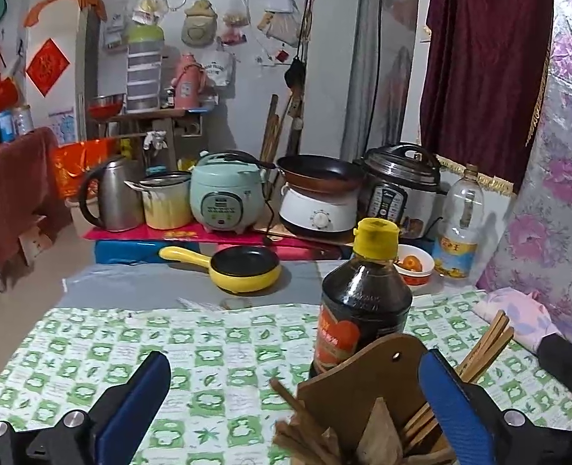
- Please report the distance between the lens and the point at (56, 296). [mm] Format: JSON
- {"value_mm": 1213}
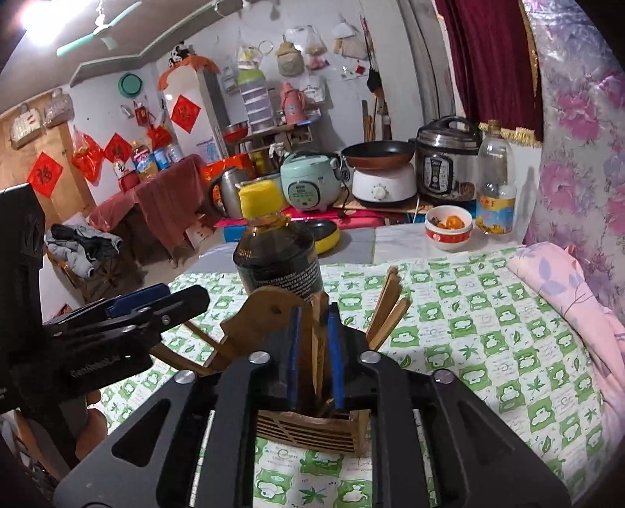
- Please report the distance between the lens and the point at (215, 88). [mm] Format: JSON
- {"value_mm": 1941}
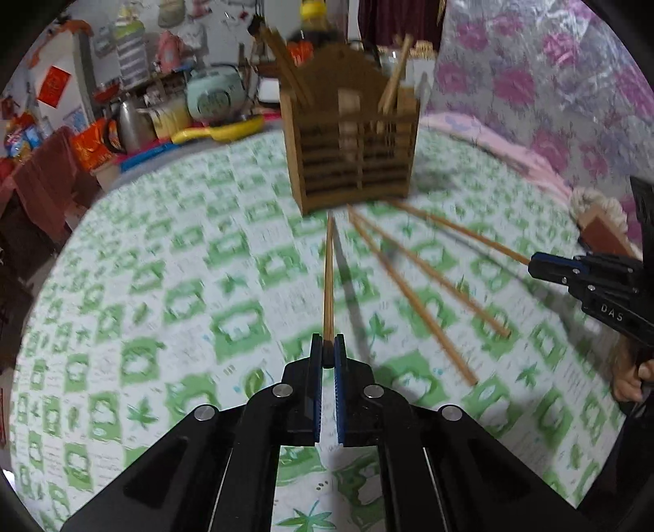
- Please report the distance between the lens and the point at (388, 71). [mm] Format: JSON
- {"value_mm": 568}
